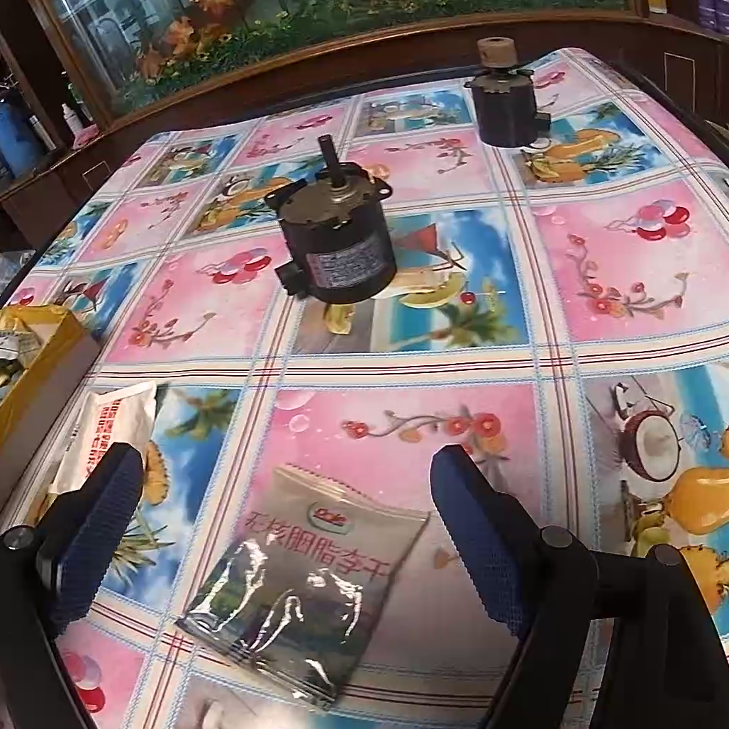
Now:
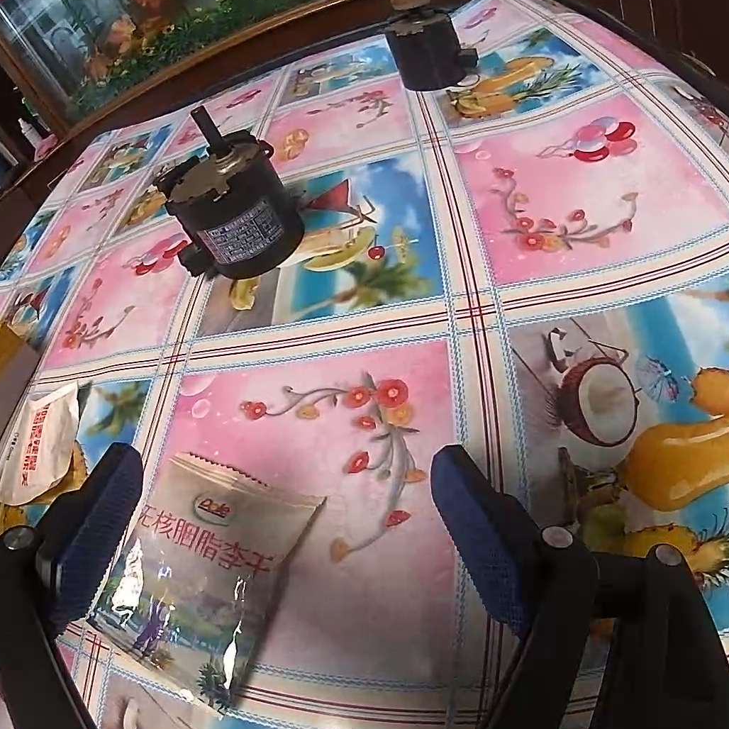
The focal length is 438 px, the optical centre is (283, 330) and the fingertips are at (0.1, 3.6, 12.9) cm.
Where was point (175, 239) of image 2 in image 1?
[257, 253]
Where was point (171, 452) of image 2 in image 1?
[271, 462]
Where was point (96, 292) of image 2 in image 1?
[167, 293]
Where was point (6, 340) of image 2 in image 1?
[70, 328]
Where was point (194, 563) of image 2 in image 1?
[308, 569]
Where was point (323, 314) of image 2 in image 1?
[420, 348]
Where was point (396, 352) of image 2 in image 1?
[490, 390]
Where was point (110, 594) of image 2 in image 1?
[210, 598]
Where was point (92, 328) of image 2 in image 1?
[165, 329]
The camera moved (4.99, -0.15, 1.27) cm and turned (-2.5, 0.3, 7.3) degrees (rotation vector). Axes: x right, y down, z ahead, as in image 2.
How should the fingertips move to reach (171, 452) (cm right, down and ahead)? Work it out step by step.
Match in image 1: (271, 462)
Lens distortion: small
Without the rotation = (271, 462) rotated by (2.5, -0.3, -7.3) degrees = (284, 442)
Disparity in x = 284 − 171 = 113 px
Pixels from centre = 284 − 283 = 1 px
Depth = (focal length × move right − pixels from centre × move ahead) / disparity = (438 × 4.99 − 1 × 1.27) / 113 = (2185.62 − 1.27) / 113 = 2184.35 / 113 = 19.3 cm
Right of the camera ≈ -5.2 cm
Down from the camera ≈ 5.7 cm
From the fingertips = (right, down, depth) − fingertips = (-5.2, 5.7, 19.3) − (0.1, 3.6, 12.9) = (-5.3, 2.1, 6.4) cm
Would closing now pinch that exact spot? no
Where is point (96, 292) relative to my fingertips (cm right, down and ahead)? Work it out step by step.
Match in image 1: (167, 293)
Lens distortion: too large to triangulate
Depth ≈ 32.1 cm
Right of the camera ≈ -14.7 cm
Down from the camera ≈ -3.0 cm
From the fingertips = (right, down, depth) − fingertips = (-14.7, -3.0, 32.1) − (0.1, 3.6, 12.9) = (-14.8, -6.6, 19.2) cm
Would closing now pinch that exact spot? no
